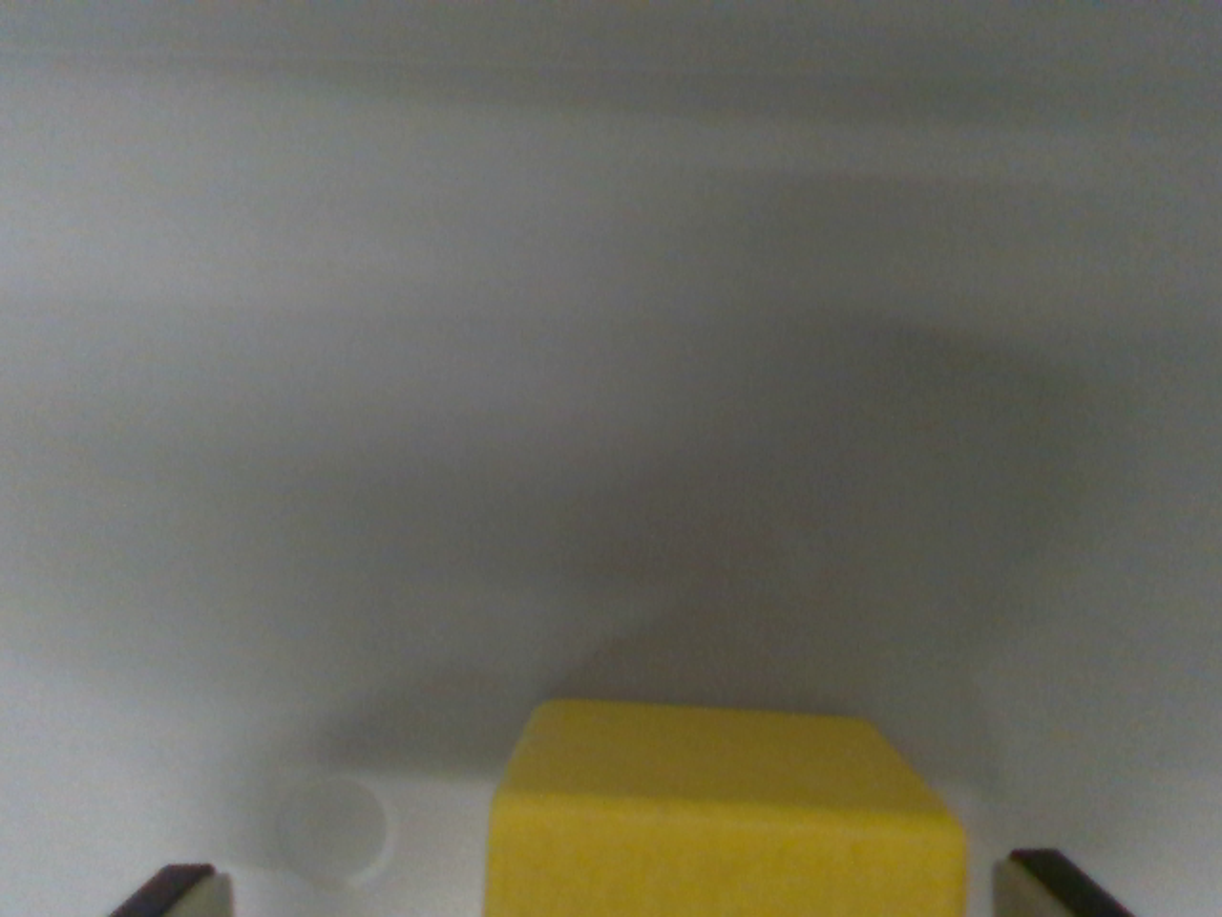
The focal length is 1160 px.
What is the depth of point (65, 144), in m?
0.149
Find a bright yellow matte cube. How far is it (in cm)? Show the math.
Location: (634, 810)
Opposite edges: (493, 809), (946, 809)
Apparent span = 946 - 493 = 453 px
True span ≈ 4.5 cm
Depth = focal length × true span / apparent span = 1160 × 4.5 / 453 = 11.5 cm
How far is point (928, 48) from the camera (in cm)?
15.0
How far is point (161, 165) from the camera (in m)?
0.150
